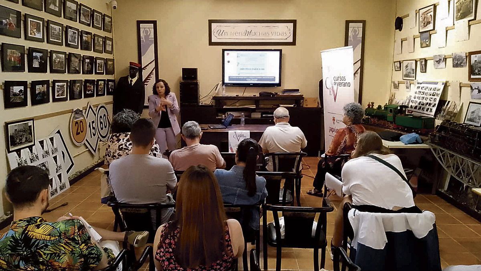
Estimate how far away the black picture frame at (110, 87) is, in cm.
676.2
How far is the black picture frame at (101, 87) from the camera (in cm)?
629.3
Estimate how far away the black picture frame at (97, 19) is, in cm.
618.0
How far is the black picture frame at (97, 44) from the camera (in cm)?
623.0
